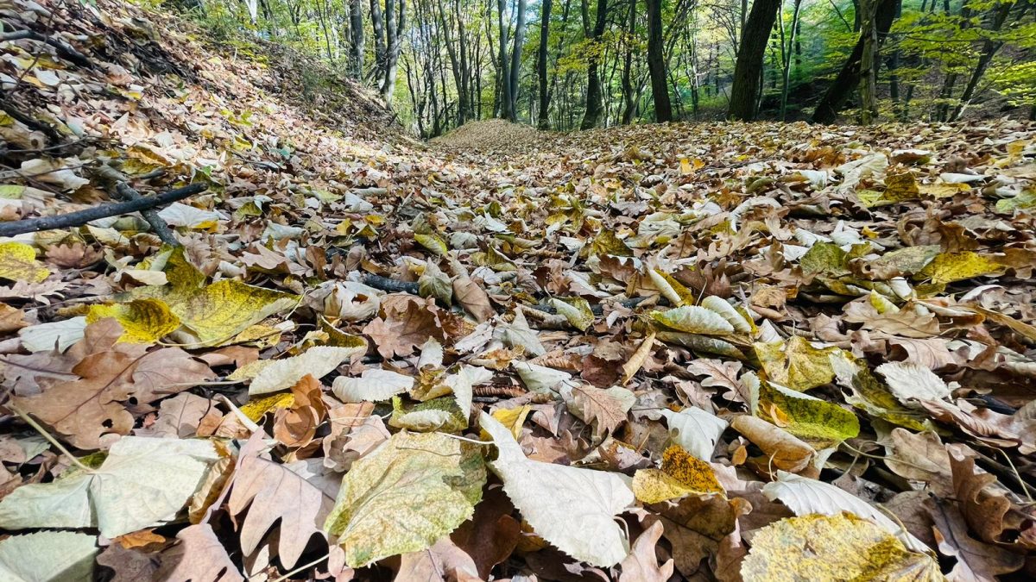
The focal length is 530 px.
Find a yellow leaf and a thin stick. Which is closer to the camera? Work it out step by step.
Yellow leaf: pixel (213, 302), depth ≈ 41.3 cm
Thin stick: pixel (48, 437), depth ≈ 26.0 cm
Compare the depths: 26.0 < 41.3
Closer: thin stick
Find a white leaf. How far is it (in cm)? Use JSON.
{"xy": [830, 503], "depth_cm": 25.9}
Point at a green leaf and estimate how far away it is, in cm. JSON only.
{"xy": [405, 496], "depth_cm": 25.3}
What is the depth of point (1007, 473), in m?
0.281
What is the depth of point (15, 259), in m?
0.427
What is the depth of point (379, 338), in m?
0.435
